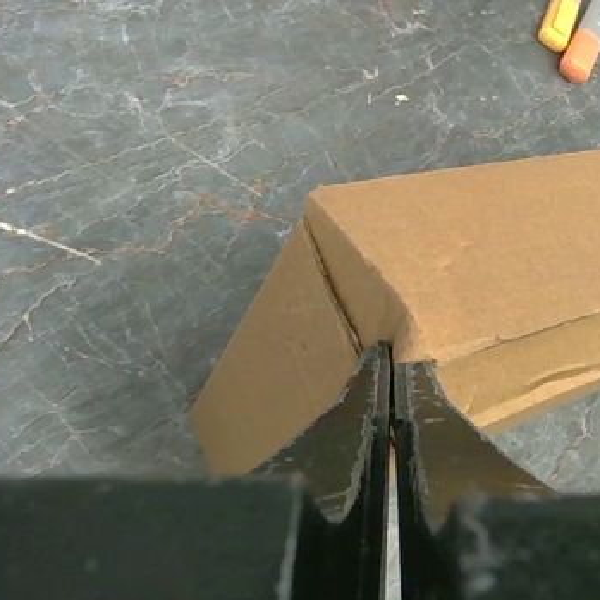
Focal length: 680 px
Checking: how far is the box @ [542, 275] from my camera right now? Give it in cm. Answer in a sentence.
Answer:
The distance between the lens and the box is 16.6 cm.
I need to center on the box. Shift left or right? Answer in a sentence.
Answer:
To grasp the box, the jaws have to slide right.
